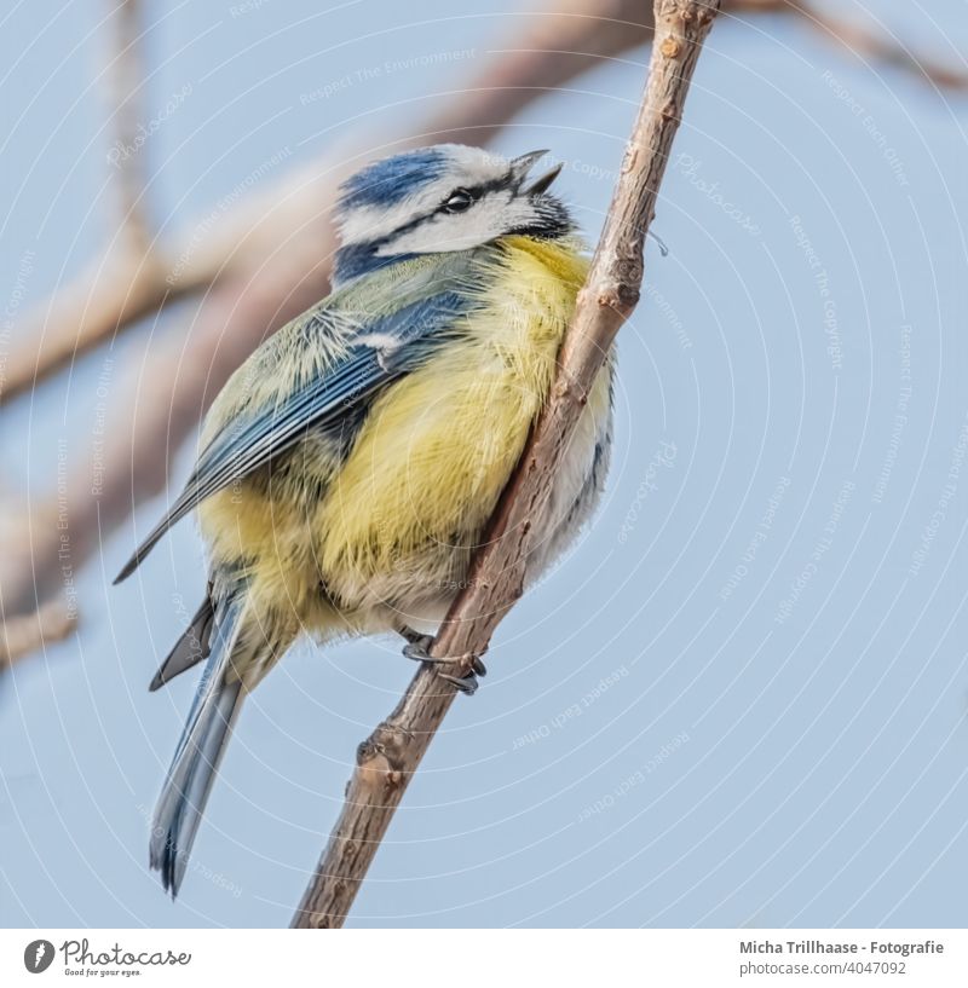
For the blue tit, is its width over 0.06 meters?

no

